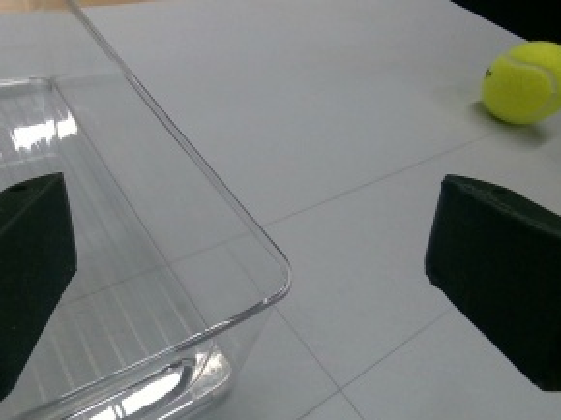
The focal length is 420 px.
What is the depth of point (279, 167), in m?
0.274
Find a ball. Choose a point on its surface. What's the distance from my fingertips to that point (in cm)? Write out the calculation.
Where the fingertips would meet: pixel (243, 214), depth ≈ 10.8 cm
Ball: pixel (529, 82), depth ≈ 33.5 cm
Ahead = object depth − fingertip depth = 33.5 − 10.8 = 22.7 cm
Right of the fingertips ≈ 24.0 cm
Down from the fingertips ≈ -11.6 cm
Distance = √(ahead² + right² + down²) = √(22.7² + 24.0² + (-11.6)²) = 35.0 cm
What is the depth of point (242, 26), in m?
0.417
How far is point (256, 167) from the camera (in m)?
0.269
